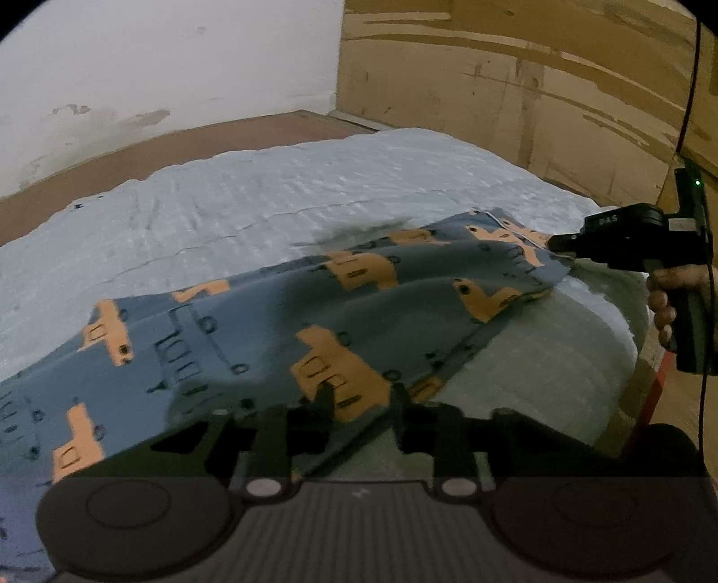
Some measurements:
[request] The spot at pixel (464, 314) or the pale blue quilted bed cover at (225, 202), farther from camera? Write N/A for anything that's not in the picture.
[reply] The pale blue quilted bed cover at (225, 202).
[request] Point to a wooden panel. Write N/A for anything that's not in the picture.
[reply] (516, 81)
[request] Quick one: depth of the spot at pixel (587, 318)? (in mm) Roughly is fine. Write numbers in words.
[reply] Two hundred forty-five millimetres.
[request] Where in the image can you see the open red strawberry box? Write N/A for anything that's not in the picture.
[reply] N/A
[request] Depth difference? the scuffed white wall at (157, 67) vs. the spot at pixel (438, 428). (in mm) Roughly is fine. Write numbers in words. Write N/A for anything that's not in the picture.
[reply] Seven hundred four millimetres.
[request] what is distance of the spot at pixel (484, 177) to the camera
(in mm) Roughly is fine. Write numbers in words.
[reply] Five hundred twenty-six millimetres.
